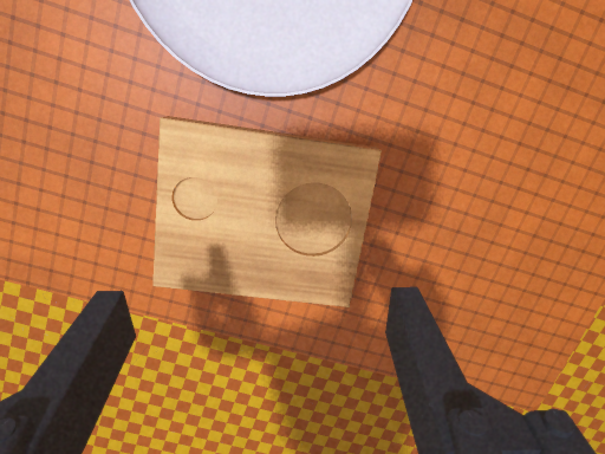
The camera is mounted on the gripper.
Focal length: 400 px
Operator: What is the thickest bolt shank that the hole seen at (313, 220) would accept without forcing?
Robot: 38 millimeters
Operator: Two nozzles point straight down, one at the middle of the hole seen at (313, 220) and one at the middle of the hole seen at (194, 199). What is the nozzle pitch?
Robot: 59 millimeters
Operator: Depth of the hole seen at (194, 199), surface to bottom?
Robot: 3 millimeters
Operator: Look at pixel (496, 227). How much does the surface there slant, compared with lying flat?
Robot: 0 degrees
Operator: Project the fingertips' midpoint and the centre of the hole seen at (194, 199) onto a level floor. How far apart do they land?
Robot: 36 millimeters
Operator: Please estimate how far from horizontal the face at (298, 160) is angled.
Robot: 0 degrees
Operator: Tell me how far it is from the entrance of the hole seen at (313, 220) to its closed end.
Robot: 4 millimeters
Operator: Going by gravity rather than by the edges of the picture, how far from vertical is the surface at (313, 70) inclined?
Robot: 69 degrees
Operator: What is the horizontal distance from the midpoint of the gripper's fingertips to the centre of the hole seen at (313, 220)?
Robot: 23 millimeters
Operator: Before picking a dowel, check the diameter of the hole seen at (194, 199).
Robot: 22 millimeters
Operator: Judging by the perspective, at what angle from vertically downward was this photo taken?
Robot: 18 degrees
